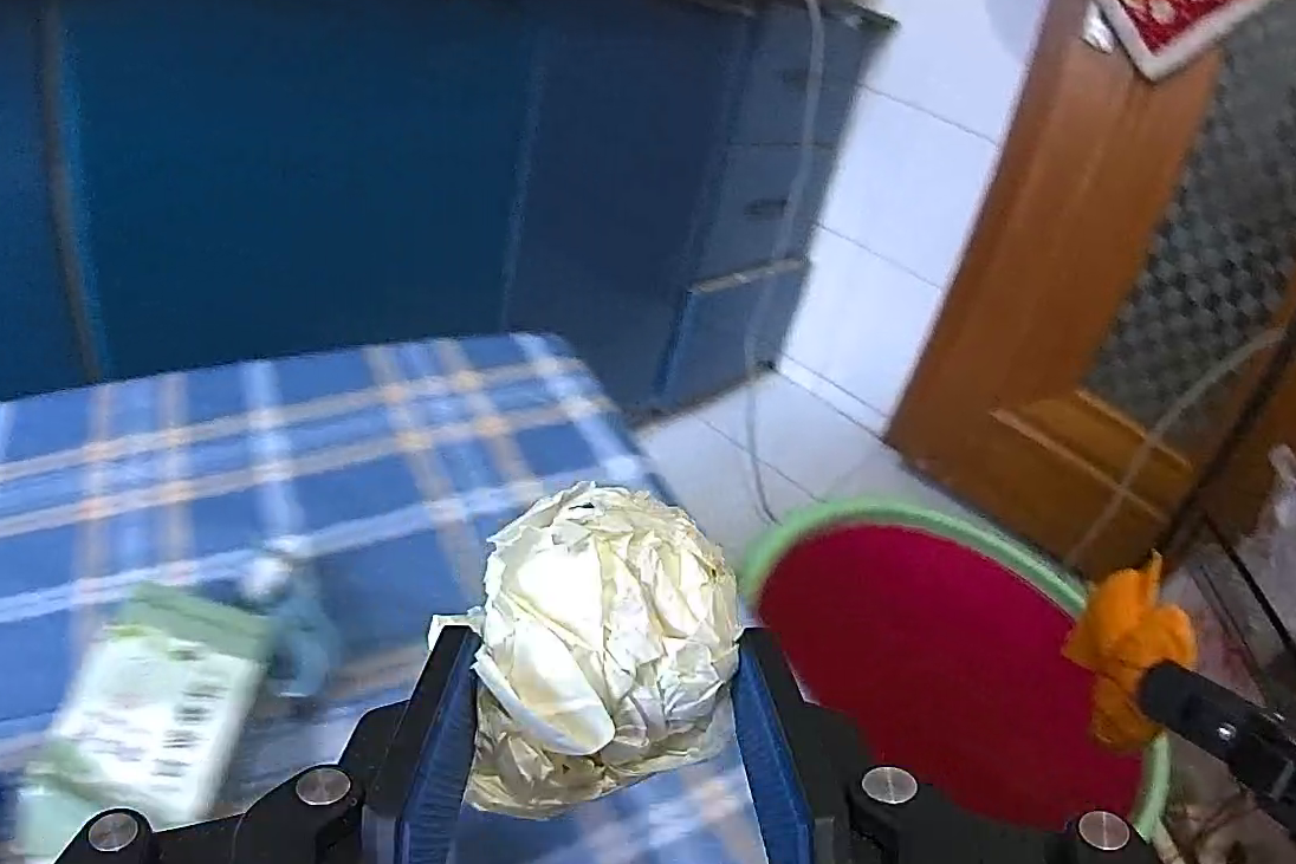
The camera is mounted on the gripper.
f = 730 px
Q: Which one is closer up, the pale green carton at (153, 708) or the blue plaid tablecloth at (182, 466)?
A: The pale green carton.
Q: For a two-finger grasp, how wide is the crumpled paper ball at (608, 649)? (in centimetres)
A: About 4.3cm.
Q: Order the orange wrapper at (1122, 637) and the crumpled paper ball at (608, 649) by distance to the camera: which is closest?
A: The crumpled paper ball.
Q: From where this photo was taken, how far away is the red basin at (939, 679)? (in centimetres)
A: About 43.0cm.
